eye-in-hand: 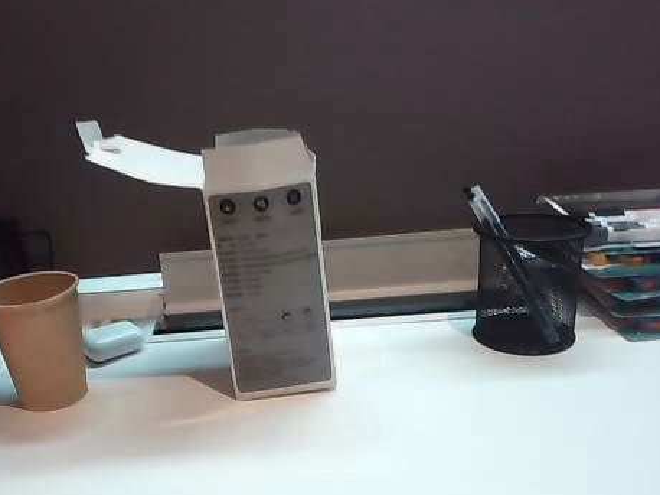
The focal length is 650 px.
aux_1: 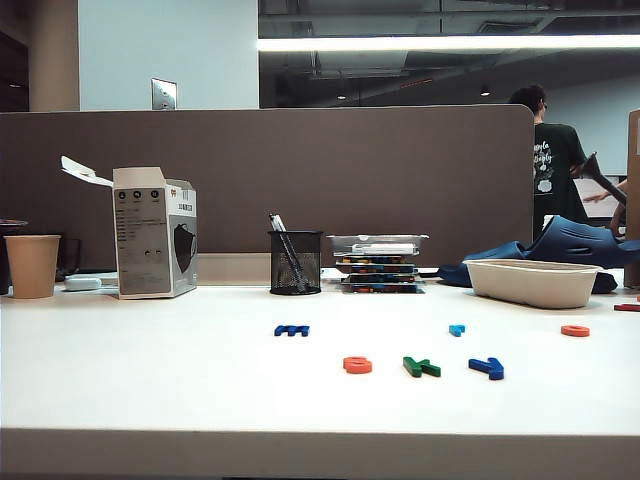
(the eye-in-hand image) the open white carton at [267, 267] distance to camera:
467 mm
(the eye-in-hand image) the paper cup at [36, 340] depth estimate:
490 mm
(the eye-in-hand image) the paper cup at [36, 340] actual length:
112 mm
